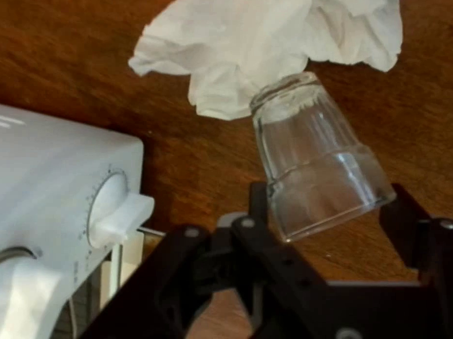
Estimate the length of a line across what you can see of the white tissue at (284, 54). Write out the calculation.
Physical size ≈ 13.5 cm
Edge pixels: (134, 54), (397, 54)
Apparent size = 397 − 134 = 263 px
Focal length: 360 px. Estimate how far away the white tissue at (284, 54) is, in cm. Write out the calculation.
Depth = focal length × physical size ÷ apparent size = 360 × 13.5 ÷ 263 = 18.5 cm
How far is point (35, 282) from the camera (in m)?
0.12
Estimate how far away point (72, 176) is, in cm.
15.5
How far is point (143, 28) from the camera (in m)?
0.21
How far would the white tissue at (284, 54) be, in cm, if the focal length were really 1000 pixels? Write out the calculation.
Depth = focal length × physical size ÷ apparent size = 1000 × 13.5 ÷ 263 = 51.3 cm
